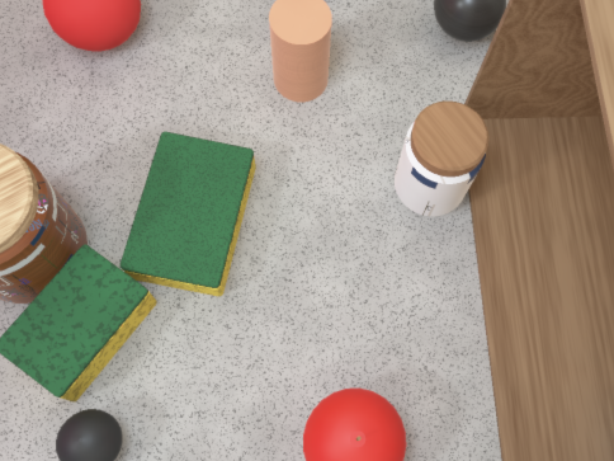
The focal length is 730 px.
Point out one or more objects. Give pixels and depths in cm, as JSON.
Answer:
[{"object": "ball", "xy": [470, 4], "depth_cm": 59.0}, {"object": "cylinder", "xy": [300, 45], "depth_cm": 53.9}]

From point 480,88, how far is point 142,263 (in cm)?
29.0

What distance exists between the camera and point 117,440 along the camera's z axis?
50.9 centimetres

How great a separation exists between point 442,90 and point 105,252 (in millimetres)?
310

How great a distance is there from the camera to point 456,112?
0.514 m

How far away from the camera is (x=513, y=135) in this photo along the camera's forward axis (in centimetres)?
60.9

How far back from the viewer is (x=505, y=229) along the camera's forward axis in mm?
583

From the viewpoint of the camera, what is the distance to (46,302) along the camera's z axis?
527mm

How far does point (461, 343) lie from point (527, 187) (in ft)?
0.471

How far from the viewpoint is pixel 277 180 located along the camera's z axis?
60.0 centimetres

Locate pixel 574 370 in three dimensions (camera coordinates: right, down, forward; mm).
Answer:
(205, 107, 547)

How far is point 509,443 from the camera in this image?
530mm

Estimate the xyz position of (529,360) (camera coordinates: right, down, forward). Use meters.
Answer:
(0.171, 0.099, 0.549)

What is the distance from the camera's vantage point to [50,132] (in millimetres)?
612
